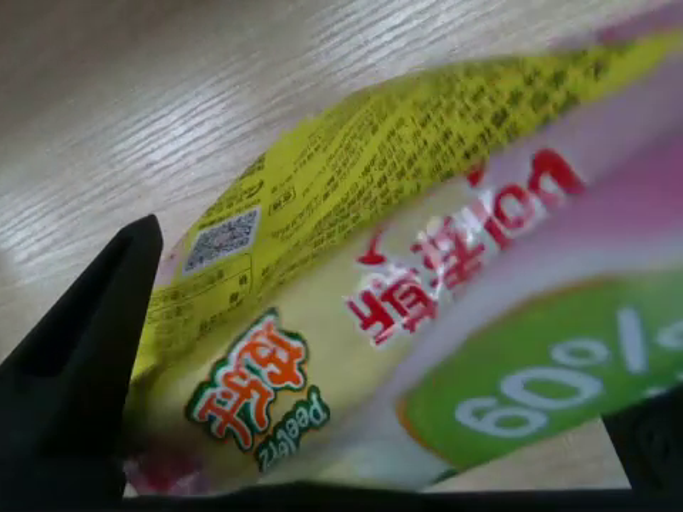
Q1. How far from the camera would you say point <262, 98> is?
A1. 21.9 cm.

Q2. Estimate the distance between the camera and point <24, 191>.
A2. 25.8 cm.

Q3. Work out how far point <96, 44> is from the camera's viewpoint.
A3. 22.9 cm.

Q4. How far into the scene is point <596, 452>, counting from the camera?
A4. 22.8 cm.

Q5. Guess how far point <202, 94> is from the lens.
A5. 22.4 cm.

Q6. How much distance separates the camera from point <113, 118>?
A6. 23.6 cm.

Q7. Please compute the straight-line distance between point <113, 118> and point <96, 44>.
A7. 3.7 cm.

Q8. Tell me how far it is between point <262, 98> and point <202, 94>.
A8. 3.1 cm.

